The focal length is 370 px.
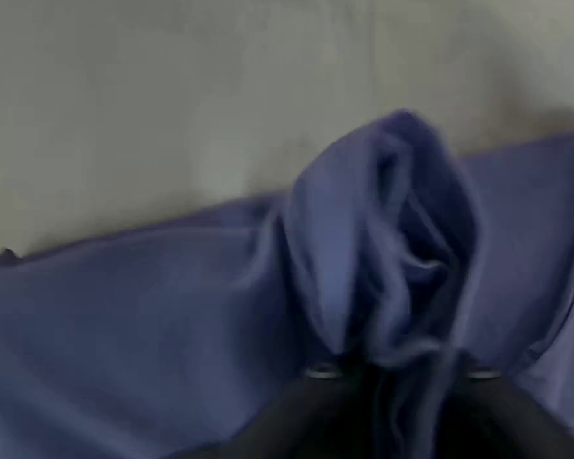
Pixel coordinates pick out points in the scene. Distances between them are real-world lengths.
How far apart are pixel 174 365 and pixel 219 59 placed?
0.464 feet

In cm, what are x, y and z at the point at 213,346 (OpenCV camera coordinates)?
(-2.9, 4.3, 13.4)

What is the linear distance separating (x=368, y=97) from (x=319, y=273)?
9.7 cm

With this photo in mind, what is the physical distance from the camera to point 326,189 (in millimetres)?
110

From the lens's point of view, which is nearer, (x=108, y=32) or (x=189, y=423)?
(x=189, y=423)

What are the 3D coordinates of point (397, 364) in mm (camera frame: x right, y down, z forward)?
(29, 38, 96)

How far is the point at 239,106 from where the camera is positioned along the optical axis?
16.7 centimetres

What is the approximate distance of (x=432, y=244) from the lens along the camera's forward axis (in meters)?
0.110

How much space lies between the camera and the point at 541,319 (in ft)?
0.397

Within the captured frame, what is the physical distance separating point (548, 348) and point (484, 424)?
0.077 meters

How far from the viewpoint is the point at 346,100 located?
16.3cm

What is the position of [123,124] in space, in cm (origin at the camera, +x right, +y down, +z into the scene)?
(-8.3, -4.7, 16.9)

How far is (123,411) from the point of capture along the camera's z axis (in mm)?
134

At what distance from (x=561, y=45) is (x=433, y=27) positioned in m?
0.093

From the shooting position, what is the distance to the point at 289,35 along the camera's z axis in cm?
17.8

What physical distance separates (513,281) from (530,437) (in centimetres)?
8.6

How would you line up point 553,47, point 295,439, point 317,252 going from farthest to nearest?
point 553,47, point 317,252, point 295,439

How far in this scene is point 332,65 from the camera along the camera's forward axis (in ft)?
0.558

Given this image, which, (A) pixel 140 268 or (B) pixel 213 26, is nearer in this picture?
(A) pixel 140 268

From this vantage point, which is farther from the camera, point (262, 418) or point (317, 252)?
point (317, 252)

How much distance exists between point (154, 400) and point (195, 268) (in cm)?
5.6

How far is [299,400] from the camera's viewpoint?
3.29 inches

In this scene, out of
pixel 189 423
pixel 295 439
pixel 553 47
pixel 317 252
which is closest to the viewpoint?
pixel 295 439
